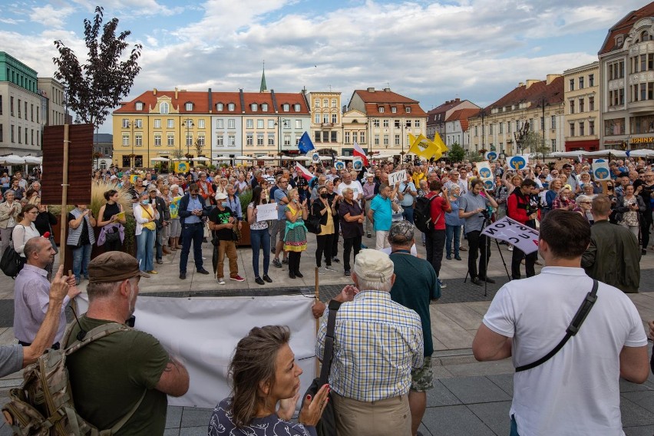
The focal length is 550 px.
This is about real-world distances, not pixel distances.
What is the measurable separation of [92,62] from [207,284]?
12.8 m

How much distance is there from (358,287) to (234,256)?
23.2 ft

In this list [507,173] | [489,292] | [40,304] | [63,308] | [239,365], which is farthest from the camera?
[507,173]

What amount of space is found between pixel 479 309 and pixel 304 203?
4.37 metres

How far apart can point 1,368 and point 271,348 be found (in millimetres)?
1492

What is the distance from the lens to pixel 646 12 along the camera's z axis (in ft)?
176

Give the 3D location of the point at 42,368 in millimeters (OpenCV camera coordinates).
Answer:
(-1207, 637, 2316)

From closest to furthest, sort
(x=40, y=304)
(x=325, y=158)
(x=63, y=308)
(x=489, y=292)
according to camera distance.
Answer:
(x=63, y=308) → (x=40, y=304) → (x=489, y=292) → (x=325, y=158)

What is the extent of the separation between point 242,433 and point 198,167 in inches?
1531

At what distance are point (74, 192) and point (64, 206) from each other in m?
0.35

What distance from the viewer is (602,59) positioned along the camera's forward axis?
57719 millimetres

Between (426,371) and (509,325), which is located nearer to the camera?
(509,325)

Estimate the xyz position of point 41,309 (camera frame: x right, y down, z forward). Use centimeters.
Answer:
(-242, 78, 464)

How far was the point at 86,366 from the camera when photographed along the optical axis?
7.93 ft

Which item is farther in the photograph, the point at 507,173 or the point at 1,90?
the point at 1,90

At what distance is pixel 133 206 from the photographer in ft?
36.3

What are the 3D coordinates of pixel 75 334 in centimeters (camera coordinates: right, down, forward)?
(-123, 57, 268)

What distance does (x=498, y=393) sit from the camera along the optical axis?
5.40 m

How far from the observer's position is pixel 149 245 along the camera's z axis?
11164mm

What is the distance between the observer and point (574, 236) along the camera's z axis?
2801 millimetres

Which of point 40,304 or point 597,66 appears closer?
point 40,304

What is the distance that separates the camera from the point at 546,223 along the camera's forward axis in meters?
2.94

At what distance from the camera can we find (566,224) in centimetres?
286
